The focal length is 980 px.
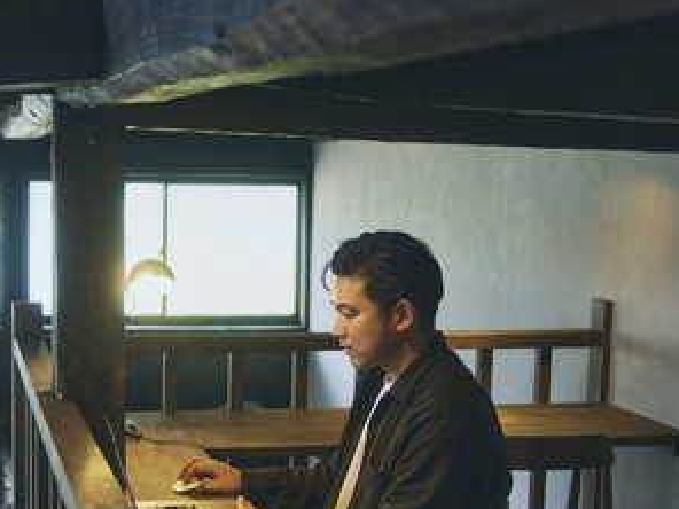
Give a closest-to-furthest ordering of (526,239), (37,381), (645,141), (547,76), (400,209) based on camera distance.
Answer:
(547,76) < (37,381) < (645,141) < (526,239) < (400,209)

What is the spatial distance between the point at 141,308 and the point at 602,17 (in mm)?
7765

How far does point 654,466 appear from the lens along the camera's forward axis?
4.25 m

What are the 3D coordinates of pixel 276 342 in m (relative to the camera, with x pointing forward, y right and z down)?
(4.11, -0.27, 0.37)

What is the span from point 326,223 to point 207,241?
1.16 metres

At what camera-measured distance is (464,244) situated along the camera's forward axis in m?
5.81

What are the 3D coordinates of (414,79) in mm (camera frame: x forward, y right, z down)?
(1975, 140, -343)

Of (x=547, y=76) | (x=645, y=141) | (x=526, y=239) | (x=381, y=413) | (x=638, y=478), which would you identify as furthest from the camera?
(x=526, y=239)

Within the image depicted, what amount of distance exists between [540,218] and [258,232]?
14.1 ft

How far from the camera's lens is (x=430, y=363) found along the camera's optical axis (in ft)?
7.85

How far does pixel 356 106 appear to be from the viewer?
10.4 ft

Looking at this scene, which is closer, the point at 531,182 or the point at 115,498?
the point at 115,498

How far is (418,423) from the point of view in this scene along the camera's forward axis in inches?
89.7

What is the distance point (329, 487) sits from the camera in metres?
2.77

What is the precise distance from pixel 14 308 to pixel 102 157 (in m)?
1.27

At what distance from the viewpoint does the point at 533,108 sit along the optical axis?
82.2 inches

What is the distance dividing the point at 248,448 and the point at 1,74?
2033 millimetres

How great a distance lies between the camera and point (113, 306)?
9.65 ft

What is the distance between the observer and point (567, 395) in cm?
479

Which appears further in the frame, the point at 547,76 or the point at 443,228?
the point at 443,228

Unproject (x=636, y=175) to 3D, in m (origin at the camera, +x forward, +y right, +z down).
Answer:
(4.33, 1.22, -0.33)

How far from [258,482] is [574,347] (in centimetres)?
223

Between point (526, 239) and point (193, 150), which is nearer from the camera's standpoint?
point (526, 239)
